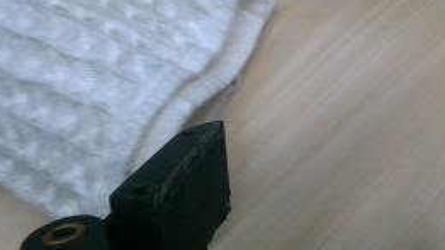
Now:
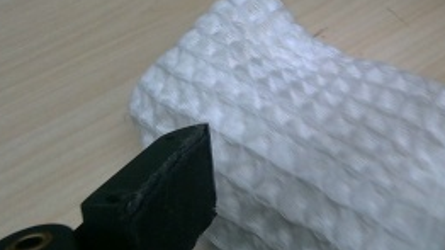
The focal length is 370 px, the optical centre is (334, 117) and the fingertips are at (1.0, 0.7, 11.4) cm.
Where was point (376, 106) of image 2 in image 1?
out of view
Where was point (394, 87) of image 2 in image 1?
out of view
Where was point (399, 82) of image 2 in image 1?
out of view
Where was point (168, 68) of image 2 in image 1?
out of view
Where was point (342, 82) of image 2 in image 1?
out of view
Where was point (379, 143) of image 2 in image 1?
[138, 13]
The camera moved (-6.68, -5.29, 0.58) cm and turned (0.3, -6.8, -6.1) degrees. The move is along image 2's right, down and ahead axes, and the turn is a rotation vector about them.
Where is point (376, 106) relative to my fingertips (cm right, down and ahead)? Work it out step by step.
Match in image 1: out of view, so can't triangulate
Estimated depth ≈ 15.0 cm
Right of the camera = (x - centre x) · depth / focal length = (376 - 334) · 15.0 / 370 = 1.7 cm
Down from the camera = (y - centre y) · depth / focal length = (106 - 117) · 15.0 / 370 = -0.4 cm
From the fingertips = (right, down, depth) - fingertips = (1.7, -0.4, 15.0) - (1.0, 0.7, 11.4) = (0.7, -1.1, 3.6) cm
Between the fingers? no
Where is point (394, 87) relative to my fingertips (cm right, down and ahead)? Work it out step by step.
Match in image 1: out of view, so can't triangulate
Estimated depth ≈ 15.8 cm
Right of the camera = (x - centre x) · depth / focal length = (394 - 334) · 15.8 / 370 = 2.6 cm
Down from the camera = (y - centre y) · depth / focal length = (87 - 117) · 15.8 / 370 = -1.3 cm
From the fingertips = (right, down, depth) - fingertips = (2.6, -1.3, 15.8) - (1.0, 0.7, 11.4) = (1.6, -2.0, 4.4) cm
Between the fingers? no
